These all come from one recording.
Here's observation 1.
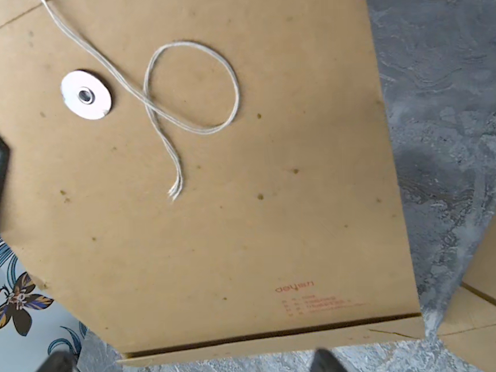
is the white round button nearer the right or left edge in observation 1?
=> left
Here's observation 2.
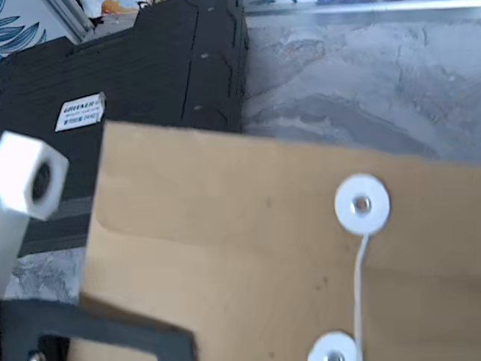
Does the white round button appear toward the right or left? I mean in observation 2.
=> right
